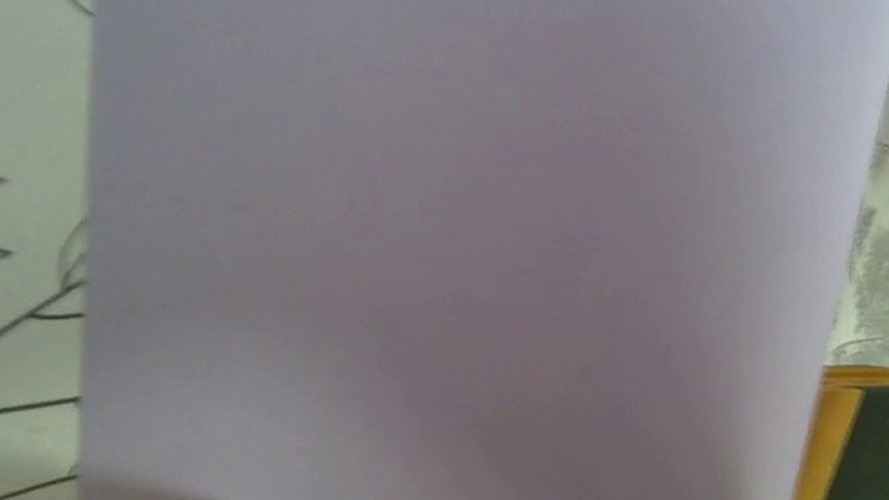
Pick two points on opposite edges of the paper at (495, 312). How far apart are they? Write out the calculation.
Physical size ≈ 10.0 cm
Edges: (88, 300), (829, 323)
Size in pixels = √((829 - 88)² + (323 - 300)²) = 741 px
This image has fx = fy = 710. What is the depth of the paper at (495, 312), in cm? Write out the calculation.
Distance = focal length × physical size / size in pixels = 710 × 10.0 / 741 = 9.6 cm
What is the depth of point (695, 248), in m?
0.097
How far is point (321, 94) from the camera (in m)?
0.081
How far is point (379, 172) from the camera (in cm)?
8.5
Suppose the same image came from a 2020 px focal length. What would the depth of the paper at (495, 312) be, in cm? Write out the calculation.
Distance = focal length × physical size / size in pixels = 2020 × 10.0 / 741 = 27.3 cm
